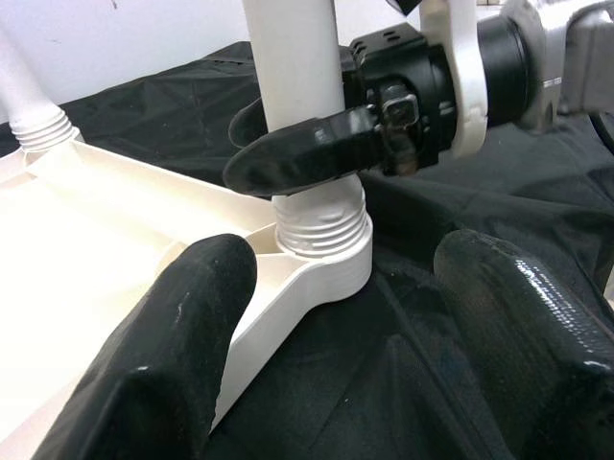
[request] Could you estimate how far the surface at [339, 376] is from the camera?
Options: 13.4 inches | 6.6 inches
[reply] 6.6 inches
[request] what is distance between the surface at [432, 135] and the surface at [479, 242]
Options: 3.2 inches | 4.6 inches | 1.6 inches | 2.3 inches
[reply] 3.2 inches
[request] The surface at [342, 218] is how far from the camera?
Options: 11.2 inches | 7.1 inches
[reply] 7.1 inches
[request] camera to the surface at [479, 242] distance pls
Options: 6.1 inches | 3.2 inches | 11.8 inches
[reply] 3.2 inches
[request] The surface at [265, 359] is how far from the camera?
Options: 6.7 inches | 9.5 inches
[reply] 6.7 inches
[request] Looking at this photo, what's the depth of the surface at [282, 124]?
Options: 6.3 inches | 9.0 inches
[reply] 6.3 inches
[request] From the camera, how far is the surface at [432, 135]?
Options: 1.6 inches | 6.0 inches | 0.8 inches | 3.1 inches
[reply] 6.0 inches
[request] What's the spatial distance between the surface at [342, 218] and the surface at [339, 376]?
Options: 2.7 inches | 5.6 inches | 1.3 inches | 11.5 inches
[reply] 2.7 inches
